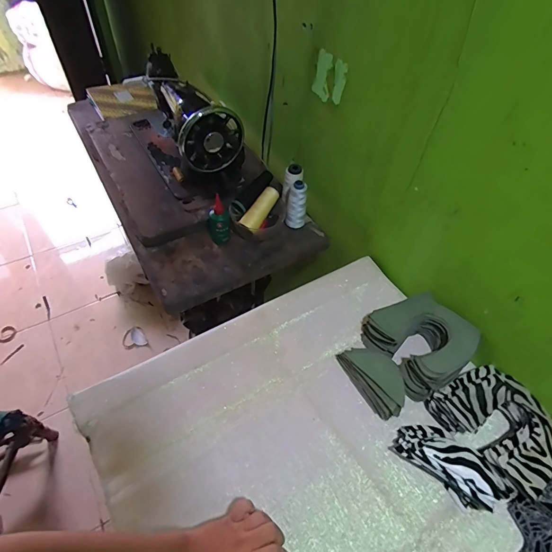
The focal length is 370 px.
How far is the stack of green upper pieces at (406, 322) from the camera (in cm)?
63.0
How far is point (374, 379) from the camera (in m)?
0.578
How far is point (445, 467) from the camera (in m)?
0.491
